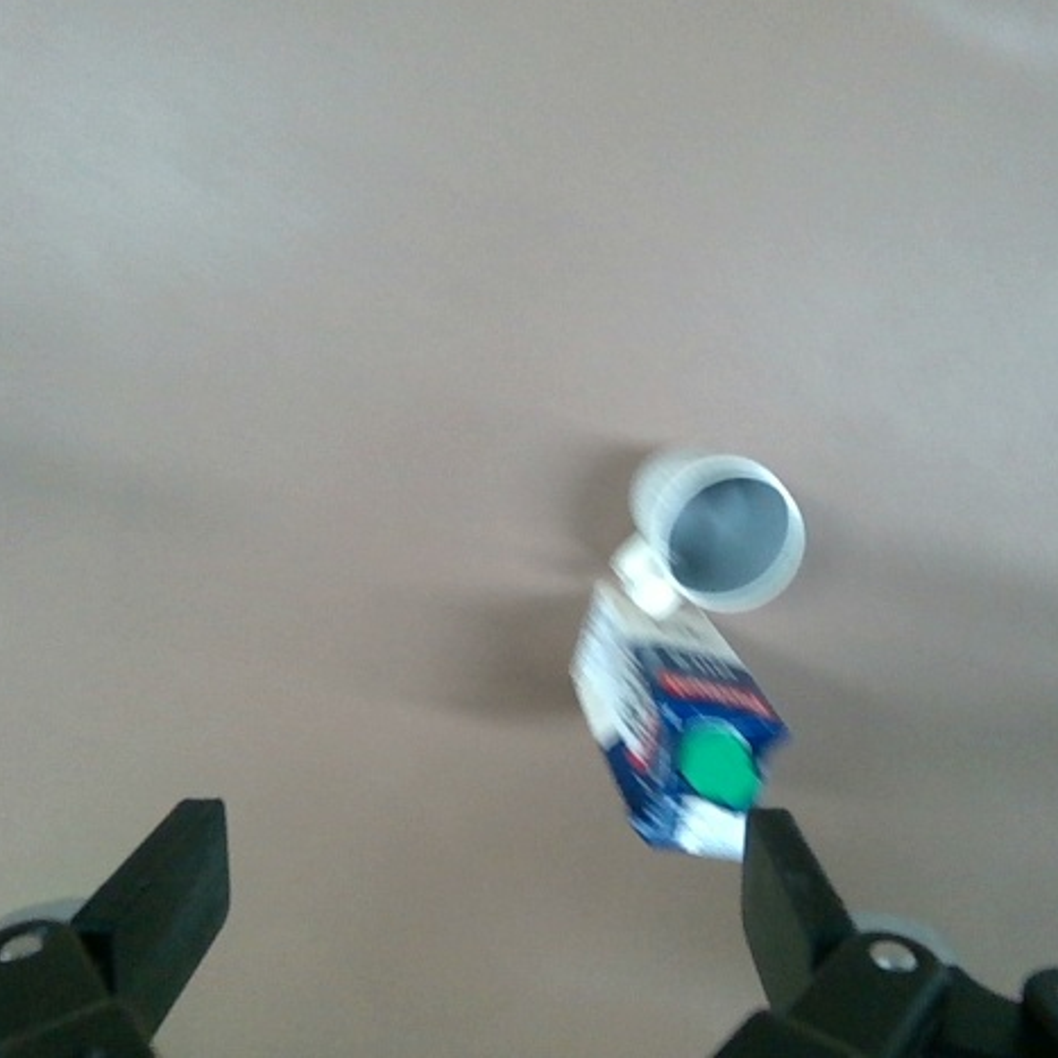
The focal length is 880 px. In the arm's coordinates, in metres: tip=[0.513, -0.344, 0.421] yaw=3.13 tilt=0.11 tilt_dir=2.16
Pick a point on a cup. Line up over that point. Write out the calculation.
Cup: at (717, 531)
Spot straight below the gripper: (484, 503)
Offset right in the image ~ 0.154 m
Offset up in the image ~ -0.022 m
Image right, in the arm's axes = (cos(yaw), sin(yaw)) = (cos(3.13), sin(3.13)) = (-1.000, 0.012)
Image up, in the arm's axes = (-sin(yaw), cos(yaw)) = (-0.012, -1.000)
Move = offset right * image right + offset up * image up = 0.154 * (-1.000, 0.012) + (-0.022) * (-0.012, -1.000) = (-0.154, 0.024) m
Goal = tip + move = (0.513, -0.344) + (-0.154, 0.024) = (0.359, -0.320) m
Distance to move = sqrt((-0.154)**2 + 0.024**2) = 0.156 m
Lined up to begin with (within 0.02 m)? 0.156 >= 0.02, so no
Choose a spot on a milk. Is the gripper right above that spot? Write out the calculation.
Milk: at (683, 741)
Spot straight below the gripper: (484, 503)
Offset right in the image ~ 0.089 m
Offset up in the image ~ -0.083 m
Image right, in the arm's axes = (cos(yaw), sin(yaw)) = (cos(3.13), sin(3.13)) = (-1.000, 0.012)
Image up, in the arm's axes = (-sin(yaw), cos(yaw)) = (-0.012, -1.000)
Move = offset right * image right + offset up * image up = 0.089 * (-1.000, 0.012) + (-0.083) * (-0.012, -1.000) = (-0.088, 0.084) m
Goal = tip + move = (0.513, -0.344) + (-0.088, 0.084) = (0.425, -0.260) m
Distance to move = sqrt((-0.088)**2 + 0.084**2) = 0.122 m
Lined up (within 0.02 m)? 0.122 >= 0.02, so no
